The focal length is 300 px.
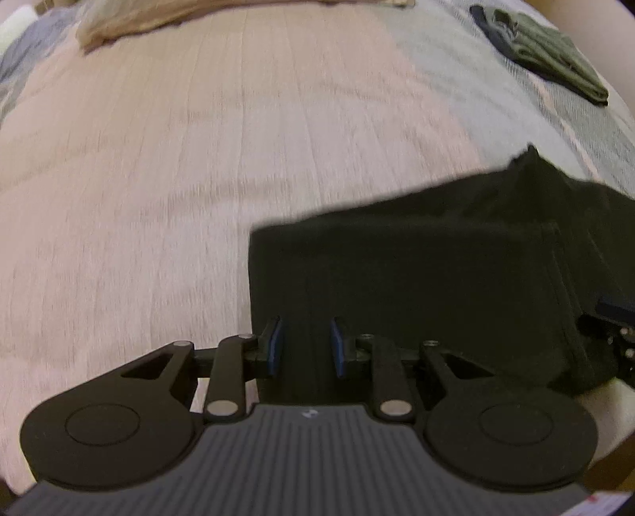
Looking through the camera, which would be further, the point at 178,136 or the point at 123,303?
the point at 178,136

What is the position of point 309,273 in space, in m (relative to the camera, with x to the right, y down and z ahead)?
(-0.003, 0.010, 0.193)

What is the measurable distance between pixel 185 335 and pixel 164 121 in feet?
0.908

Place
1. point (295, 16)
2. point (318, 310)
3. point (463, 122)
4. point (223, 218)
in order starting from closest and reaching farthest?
point (318, 310), point (223, 218), point (463, 122), point (295, 16)

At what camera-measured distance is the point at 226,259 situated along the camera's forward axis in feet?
0.765

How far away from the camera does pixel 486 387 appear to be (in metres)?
0.064

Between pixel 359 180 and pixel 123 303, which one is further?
pixel 359 180

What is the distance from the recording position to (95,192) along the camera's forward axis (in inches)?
10.95

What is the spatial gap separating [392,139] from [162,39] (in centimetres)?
52.1

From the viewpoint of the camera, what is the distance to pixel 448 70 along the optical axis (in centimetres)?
36.3

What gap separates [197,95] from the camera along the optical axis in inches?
13.17

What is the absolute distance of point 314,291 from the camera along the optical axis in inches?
7.39

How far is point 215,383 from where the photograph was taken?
0.073 metres

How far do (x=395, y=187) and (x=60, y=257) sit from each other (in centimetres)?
37.2

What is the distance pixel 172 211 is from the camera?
262mm

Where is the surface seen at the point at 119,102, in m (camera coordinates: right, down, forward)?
(-0.308, -0.246, 0.344)

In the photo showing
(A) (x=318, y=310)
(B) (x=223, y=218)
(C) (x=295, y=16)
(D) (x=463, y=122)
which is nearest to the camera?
(A) (x=318, y=310)

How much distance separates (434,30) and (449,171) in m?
0.399

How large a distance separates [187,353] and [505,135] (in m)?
0.419

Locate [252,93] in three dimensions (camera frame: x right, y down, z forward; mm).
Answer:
(-78, -209, 330)

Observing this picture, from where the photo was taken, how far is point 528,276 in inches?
7.71

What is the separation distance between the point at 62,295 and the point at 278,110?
32.0 centimetres
